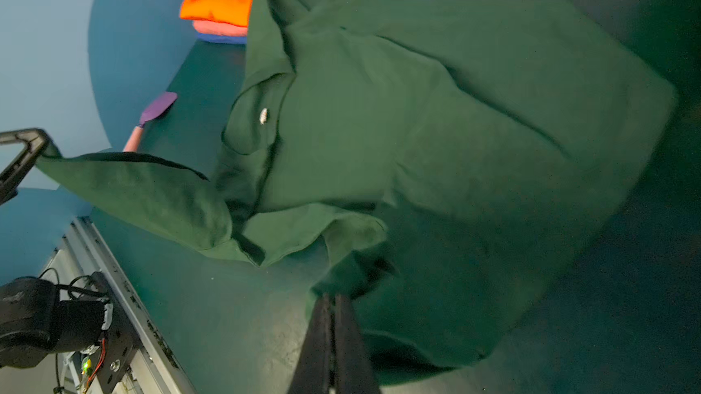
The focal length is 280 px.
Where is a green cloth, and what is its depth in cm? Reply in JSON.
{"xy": [454, 140], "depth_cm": 29.0}
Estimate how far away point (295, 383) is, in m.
0.061
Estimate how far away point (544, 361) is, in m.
0.197
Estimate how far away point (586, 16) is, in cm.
27.7
